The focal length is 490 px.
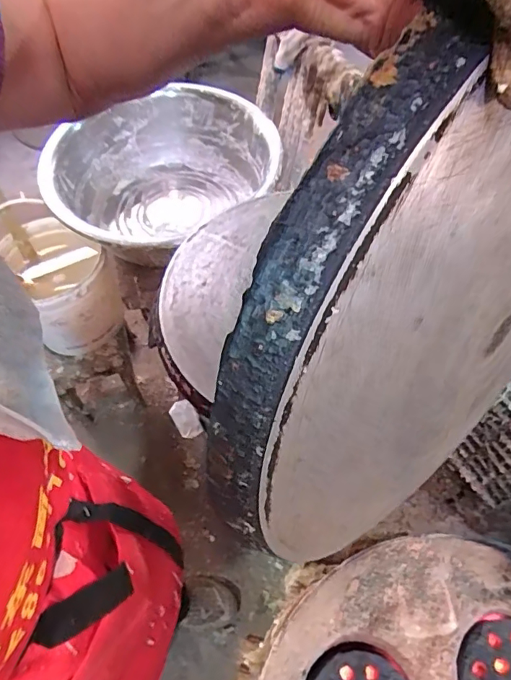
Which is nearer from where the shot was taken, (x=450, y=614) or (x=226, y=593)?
(x=450, y=614)

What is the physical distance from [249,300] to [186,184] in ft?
3.903

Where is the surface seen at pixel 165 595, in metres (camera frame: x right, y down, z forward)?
(-0.136, 0.387, 0.749)

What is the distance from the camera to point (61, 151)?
1.090m

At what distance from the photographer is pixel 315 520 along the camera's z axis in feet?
0.925

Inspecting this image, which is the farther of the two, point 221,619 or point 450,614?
point 221,619

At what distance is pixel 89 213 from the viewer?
1199 mm

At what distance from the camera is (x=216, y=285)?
0.653 metres

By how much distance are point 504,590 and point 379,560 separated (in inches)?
5.33

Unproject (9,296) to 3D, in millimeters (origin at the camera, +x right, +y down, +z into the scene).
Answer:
(-126, -22, 253)

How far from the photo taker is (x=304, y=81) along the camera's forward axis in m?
0.993

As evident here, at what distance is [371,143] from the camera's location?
0.159 meters

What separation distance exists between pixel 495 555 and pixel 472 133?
0.471 m

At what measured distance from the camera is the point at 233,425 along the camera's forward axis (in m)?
0.200

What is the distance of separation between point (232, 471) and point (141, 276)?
3.036 ft

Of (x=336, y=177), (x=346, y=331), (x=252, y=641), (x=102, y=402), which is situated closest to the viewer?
(x=336, y=177)

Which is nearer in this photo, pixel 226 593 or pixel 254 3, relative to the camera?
pixel 254 3

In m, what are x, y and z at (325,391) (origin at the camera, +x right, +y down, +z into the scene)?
(0.029, 0.021, 0.201)

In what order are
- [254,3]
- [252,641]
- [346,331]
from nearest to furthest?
[346,331] → [254,3] → [252,641]

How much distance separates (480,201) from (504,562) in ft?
1.464

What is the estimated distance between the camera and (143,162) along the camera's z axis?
1297mm

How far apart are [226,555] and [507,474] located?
0.764 meters

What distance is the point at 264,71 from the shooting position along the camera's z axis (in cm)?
114.1
